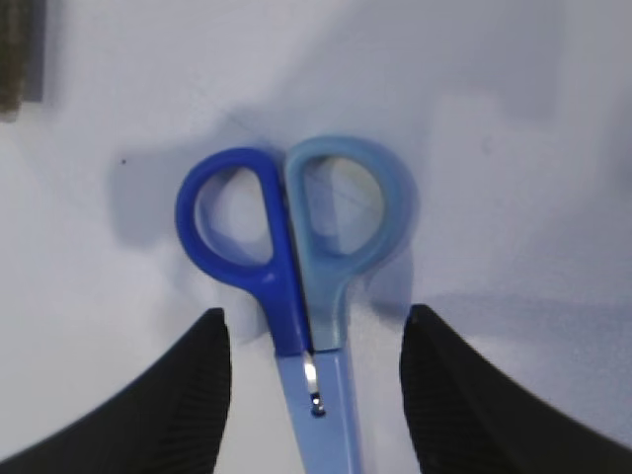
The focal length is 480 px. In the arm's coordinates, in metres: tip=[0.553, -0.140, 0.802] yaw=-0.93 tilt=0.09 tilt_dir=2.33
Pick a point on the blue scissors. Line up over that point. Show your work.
Blue scissors: at (296, 286)
Going straight down, the gripper lands at: (314, 316)
Gap right in the image ≈ -0.005 m
Gap up in the image ≈ 0.009 m
Image right, in the arm's axes = (cos(yaw), sin(yaw)) = (cos(-0.93), sin(-0.93)) = (0.598, -0.802)
Image up, in the arm's axes = (-sin(yaw), cos(yaw)) = (0.802, 0.598)
Move = gap right × image right + gap up × image up = -0.005 × (0.598, -0.802) + 0.009 × (0.802, 0.598) = (0.004, 0.009) m
New position = tip + move = (0.553, -0.140) + (0.004, 0.009) = (0.557, -0.131) m
Length of the move = √(0.004² + 0.009²) = 0.010 m
Lined up before moving (within 0.02 m)? 0.010 < 0.02, so yes
